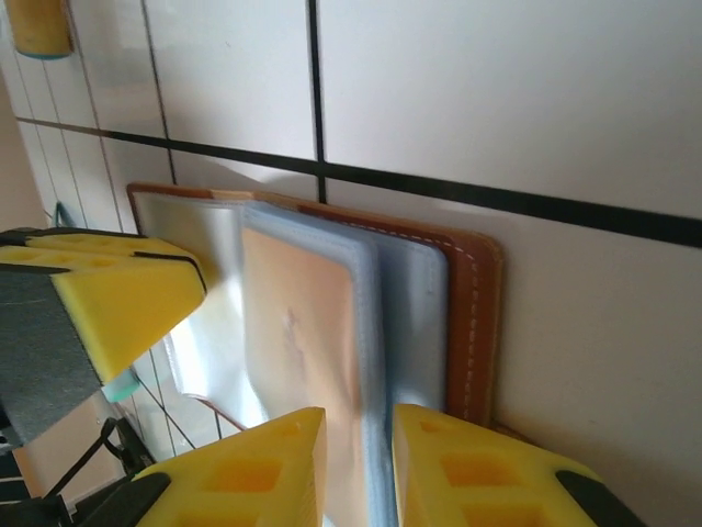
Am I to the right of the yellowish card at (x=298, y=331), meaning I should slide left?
Yes

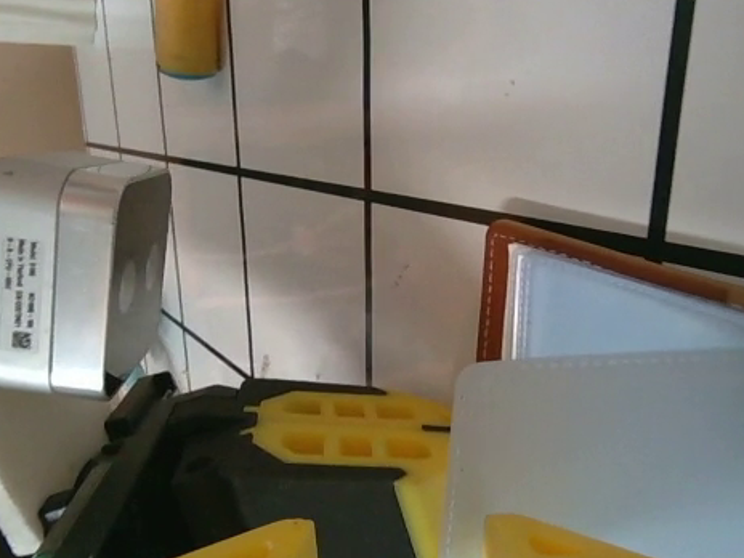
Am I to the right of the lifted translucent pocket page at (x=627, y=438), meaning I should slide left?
No

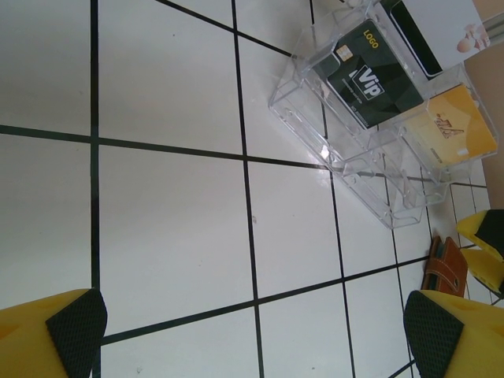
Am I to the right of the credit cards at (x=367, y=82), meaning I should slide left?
No

